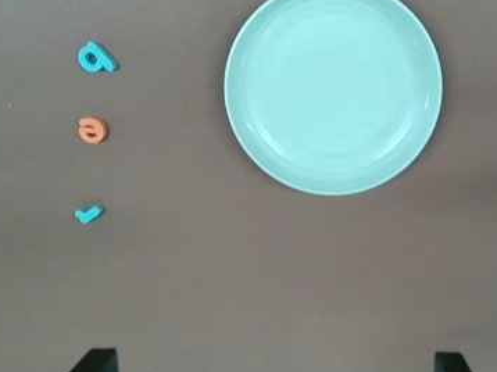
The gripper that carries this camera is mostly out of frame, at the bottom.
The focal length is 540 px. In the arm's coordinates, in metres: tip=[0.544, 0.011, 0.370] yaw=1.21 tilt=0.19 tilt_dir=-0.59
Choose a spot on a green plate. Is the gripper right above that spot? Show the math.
Green plate: pixel (333, 89)
Where the gripper would land: (317, 117)
Error right in the image ≈ 0.015 m
Error up in the image ≈ 0.027 m
Image right, in the arm's axes = (cos(yaw), sin(yaw)) = (cos(1.21), sin(1.21)) = (0.353, 0.936)
Image up, in the arm's axes = (-sin(yaw), cos(yaw)) = (-0.936, 0.353)
Move = error right × image right + error up × image up = 0.015 × (0.353, 0.936) + 0.027 × (-0.936, 0.353) = (-0.020, 0.024) m
New position = tip + move = (0.544, 0.011) + (-0.020, 0.024) = (0.524, 0.035) m
Length of the move = √((-0.020)² + 0.024²) = 0.031 m
Lined up (within 0.02 m)? 0.031 ≥ 0.02, so no
